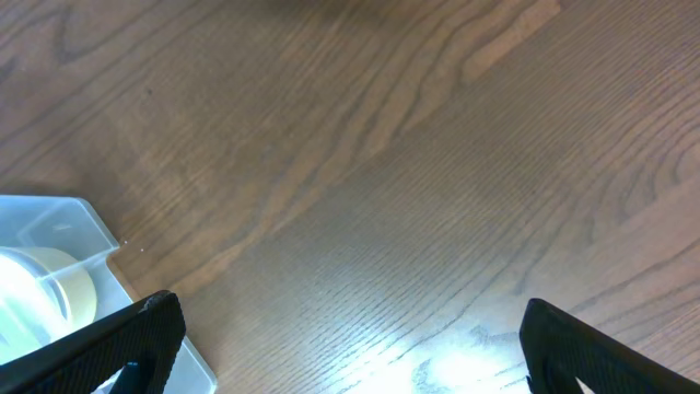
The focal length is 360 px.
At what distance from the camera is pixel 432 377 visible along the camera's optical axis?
1.077ft

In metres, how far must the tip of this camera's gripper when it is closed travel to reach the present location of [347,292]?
0.240

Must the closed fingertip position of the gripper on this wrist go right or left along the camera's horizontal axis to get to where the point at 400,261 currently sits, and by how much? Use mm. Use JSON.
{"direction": "right", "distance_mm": 49}

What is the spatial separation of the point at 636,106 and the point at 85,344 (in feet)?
1.279

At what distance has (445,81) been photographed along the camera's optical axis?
309 millimetres

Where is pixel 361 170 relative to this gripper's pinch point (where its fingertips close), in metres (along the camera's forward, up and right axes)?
(0.225, 0.058, 0.013)

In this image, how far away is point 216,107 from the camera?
325 mm

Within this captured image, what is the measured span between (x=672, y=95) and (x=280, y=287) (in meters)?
0.378

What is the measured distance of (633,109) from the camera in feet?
0.982

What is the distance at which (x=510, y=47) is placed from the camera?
303mm

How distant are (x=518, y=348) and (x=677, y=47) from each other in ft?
0.949

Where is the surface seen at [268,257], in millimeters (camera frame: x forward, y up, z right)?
(331, -58, -73)

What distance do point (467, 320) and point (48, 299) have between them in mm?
350

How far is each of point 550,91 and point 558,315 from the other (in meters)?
0.282

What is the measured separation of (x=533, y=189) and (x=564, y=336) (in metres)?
0.263

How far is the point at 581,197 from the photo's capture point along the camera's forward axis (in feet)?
1.008

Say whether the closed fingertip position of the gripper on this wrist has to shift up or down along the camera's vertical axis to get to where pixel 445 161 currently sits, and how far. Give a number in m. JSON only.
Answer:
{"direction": "up", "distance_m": 0.065}

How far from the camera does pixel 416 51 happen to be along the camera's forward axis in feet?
1.014

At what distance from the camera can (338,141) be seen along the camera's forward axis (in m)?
0.319

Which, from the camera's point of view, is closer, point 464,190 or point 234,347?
point 464,190

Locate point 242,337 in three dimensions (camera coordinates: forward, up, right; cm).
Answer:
(33.9, -13.6, -10.0)

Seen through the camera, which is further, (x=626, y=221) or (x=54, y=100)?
(x=54, y=100)

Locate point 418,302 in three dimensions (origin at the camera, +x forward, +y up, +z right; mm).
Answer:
(324, -98, 65)

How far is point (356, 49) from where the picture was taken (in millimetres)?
313
